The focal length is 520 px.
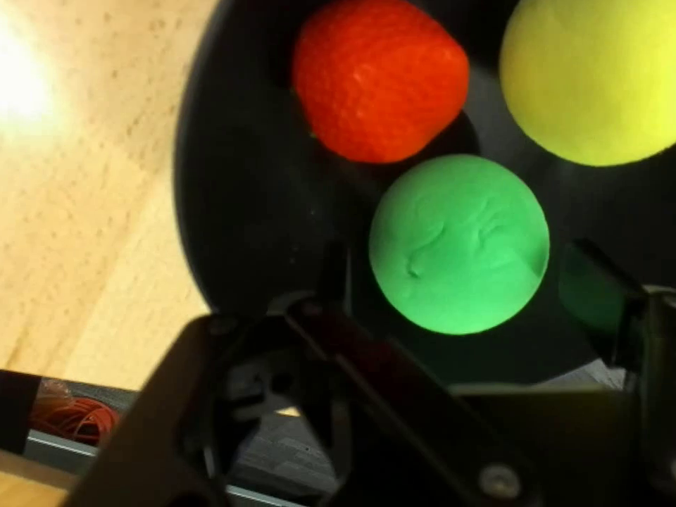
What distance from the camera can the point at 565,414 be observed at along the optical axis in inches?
3.34

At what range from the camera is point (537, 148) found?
0.607ft

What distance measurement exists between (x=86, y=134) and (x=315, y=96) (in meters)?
0.078

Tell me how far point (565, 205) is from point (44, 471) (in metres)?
0.577

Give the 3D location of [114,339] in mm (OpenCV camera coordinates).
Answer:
(-91, 35, 220)

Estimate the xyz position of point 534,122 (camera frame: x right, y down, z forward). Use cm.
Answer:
(5.4, -3.6, 14.0)

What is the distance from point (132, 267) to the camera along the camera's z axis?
19.8cm

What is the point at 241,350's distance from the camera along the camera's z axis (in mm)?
106

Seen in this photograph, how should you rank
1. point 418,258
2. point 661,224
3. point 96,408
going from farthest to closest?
point 96,408 → point 661,224 → point 418,258

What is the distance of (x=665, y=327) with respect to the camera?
9.7 centimetres

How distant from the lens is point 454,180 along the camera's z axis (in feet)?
0.497

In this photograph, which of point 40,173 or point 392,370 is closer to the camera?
point 392,370

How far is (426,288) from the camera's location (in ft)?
0.499

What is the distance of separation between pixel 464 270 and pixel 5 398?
2.114 feet

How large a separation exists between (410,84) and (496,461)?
87 millimetres

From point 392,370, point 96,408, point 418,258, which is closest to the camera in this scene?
point 392,370

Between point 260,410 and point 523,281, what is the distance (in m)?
0.086

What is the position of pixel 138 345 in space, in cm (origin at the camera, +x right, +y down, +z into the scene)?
(-8.3, 3.9, 22.5)

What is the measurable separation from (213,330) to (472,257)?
0.248ft

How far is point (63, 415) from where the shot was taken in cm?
151.7

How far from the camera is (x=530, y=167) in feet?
0.616

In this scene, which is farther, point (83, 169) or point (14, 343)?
point (14, 343)

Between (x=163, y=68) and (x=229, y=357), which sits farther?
(x=163, y=68)
